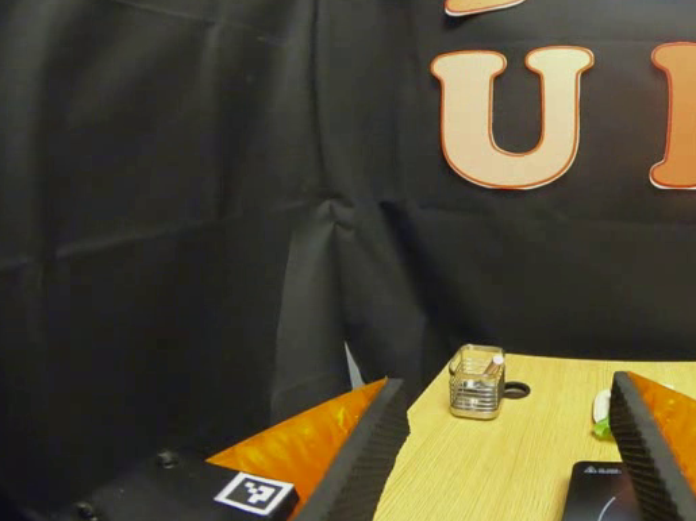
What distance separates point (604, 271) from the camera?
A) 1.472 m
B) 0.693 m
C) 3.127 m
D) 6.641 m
B) 0.693 m
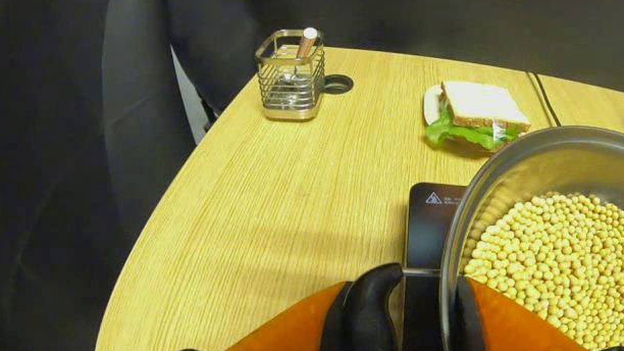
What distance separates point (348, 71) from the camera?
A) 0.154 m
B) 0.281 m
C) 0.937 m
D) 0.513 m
D) 0.513 m
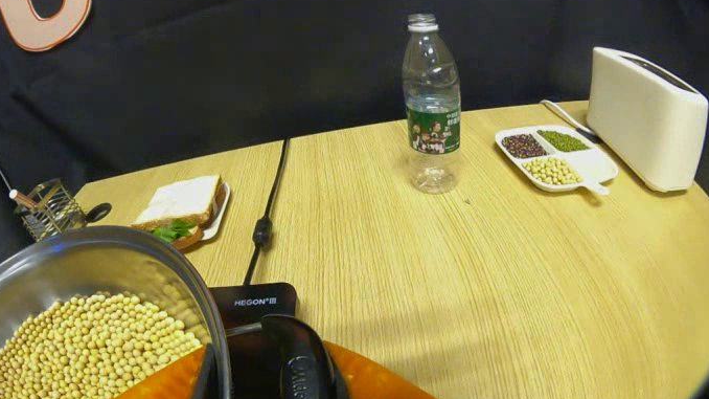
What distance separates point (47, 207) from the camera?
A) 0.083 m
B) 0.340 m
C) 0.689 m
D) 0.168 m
B) 0.340 m
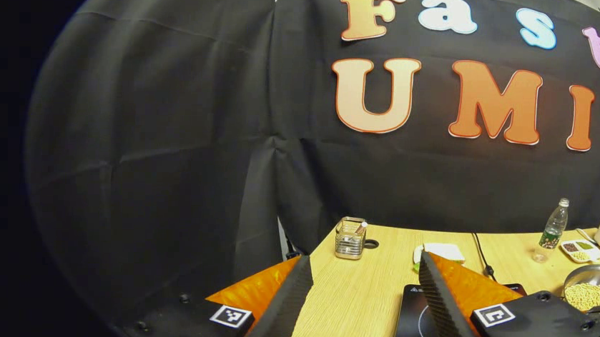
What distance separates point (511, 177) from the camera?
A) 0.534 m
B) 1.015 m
A) 0.534 m
